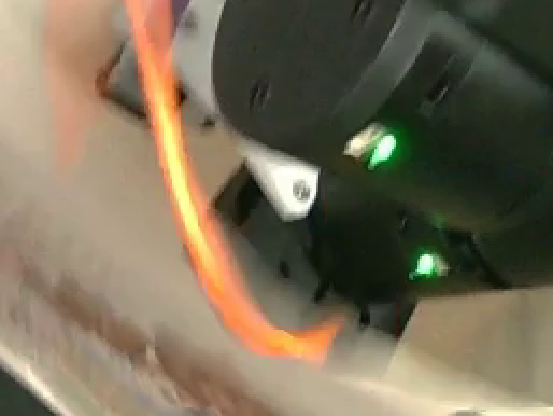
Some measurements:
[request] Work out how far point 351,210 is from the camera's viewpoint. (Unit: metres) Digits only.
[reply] 0.237
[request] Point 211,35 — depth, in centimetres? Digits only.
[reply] 23.0
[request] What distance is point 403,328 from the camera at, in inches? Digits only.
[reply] 10.7
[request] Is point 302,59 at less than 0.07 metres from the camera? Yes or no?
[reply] no
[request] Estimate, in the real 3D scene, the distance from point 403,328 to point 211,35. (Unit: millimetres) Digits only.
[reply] 111
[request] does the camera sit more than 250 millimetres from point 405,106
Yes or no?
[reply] no
